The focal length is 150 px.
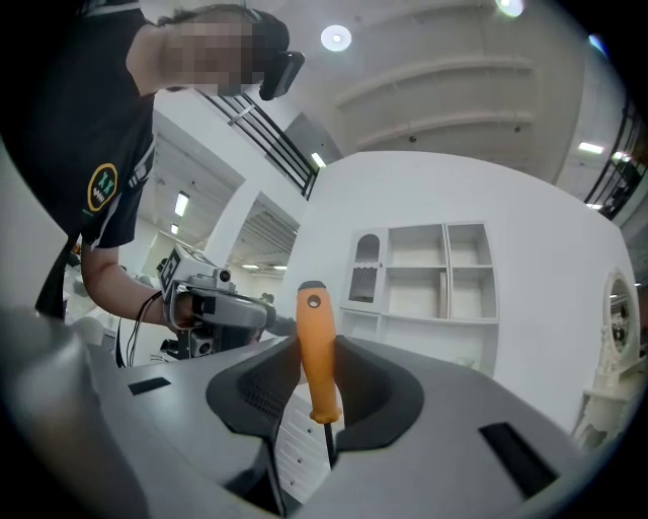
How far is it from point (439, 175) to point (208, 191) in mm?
3215

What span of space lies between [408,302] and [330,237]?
107.3 cm

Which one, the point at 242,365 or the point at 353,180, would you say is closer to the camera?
the point at 242,365

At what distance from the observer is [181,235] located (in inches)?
160.31

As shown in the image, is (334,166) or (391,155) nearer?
(391,155)

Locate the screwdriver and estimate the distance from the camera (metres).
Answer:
[312, 325], 0.102 metres

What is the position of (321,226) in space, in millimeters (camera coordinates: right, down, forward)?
(-13, -429, 1934)

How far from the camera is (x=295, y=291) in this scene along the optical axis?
171.1 cm

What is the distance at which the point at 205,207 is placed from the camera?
2444mm

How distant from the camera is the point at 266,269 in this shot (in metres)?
5.081

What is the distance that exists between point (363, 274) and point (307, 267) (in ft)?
2.743

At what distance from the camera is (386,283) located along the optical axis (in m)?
1.020

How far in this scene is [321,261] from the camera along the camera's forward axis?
1684 mm

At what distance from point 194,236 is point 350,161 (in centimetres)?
479.5

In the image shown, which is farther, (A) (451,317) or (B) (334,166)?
(B) (334,166)

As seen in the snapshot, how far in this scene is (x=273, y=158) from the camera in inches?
80.82

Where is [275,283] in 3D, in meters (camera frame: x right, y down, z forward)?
(-1.610, 0.811, 5.127)

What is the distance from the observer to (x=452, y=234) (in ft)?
3.055
